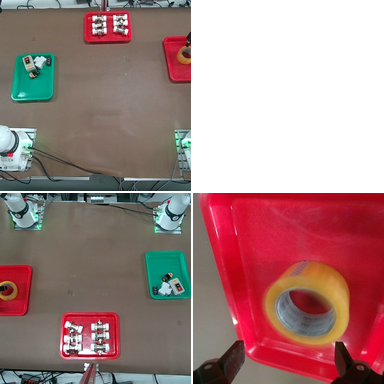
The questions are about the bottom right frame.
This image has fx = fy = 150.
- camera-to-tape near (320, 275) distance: 6.9 in.
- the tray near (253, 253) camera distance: 9.3 in.
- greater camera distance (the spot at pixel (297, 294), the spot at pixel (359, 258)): The spot at pixel (297, 294).
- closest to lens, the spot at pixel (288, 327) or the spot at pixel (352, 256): The spot at pixel (352, 256).
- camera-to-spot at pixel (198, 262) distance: 11.2 in.
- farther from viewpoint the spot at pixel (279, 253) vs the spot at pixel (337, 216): The spot at pixel (279, 253).
